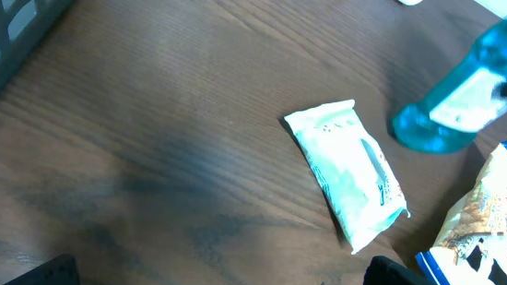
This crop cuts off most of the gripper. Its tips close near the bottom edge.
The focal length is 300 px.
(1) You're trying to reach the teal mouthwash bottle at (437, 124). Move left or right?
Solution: Right.
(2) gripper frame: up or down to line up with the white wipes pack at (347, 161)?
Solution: Down.
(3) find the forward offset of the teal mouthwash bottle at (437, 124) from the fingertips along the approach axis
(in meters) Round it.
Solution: About 0.21m.
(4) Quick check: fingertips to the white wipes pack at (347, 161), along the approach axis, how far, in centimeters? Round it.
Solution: About 14cm.
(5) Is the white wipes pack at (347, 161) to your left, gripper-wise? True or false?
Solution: False.
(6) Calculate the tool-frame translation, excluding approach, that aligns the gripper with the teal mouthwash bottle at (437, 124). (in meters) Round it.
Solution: Right 0.22m and down 0.02m.
